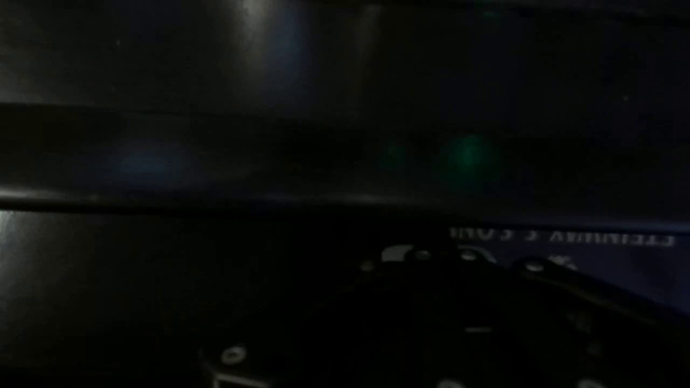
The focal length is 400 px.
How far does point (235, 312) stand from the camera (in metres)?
0.167

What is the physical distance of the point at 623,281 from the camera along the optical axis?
170 millimetres

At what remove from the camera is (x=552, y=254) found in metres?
0.165

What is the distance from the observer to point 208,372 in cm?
8.0

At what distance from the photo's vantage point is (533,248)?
0.540 feet

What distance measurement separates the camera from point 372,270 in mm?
119
